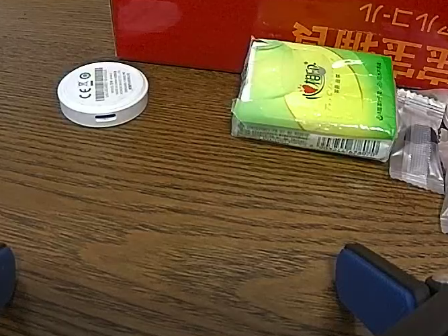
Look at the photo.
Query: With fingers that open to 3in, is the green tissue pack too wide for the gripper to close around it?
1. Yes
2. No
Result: 2
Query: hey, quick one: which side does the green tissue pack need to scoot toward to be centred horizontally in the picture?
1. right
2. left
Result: 2
